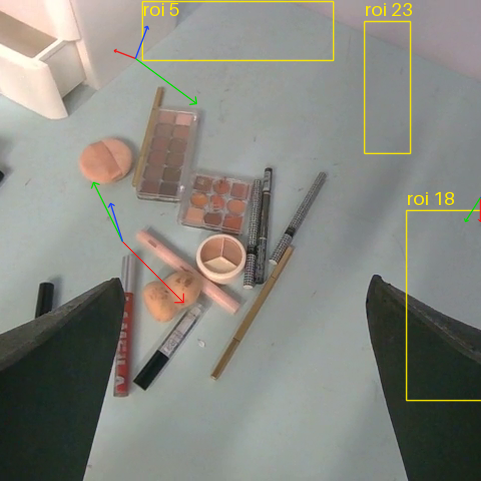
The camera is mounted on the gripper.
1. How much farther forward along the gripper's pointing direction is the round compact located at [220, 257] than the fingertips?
17.8 cm
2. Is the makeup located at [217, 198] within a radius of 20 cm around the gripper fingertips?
no
